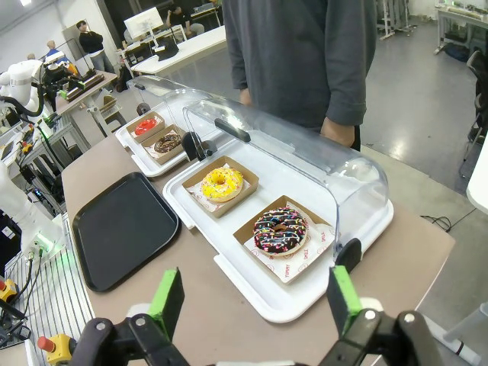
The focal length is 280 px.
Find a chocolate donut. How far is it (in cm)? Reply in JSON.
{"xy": [280, 232], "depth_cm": 45.5}
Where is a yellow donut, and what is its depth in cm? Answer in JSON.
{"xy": [223, 183], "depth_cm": 60.3}
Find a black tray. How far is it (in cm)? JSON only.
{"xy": [127, 224], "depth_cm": 63.6}
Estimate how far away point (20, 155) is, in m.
1.891
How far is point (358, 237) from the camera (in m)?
0.393
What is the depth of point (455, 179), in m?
1.362
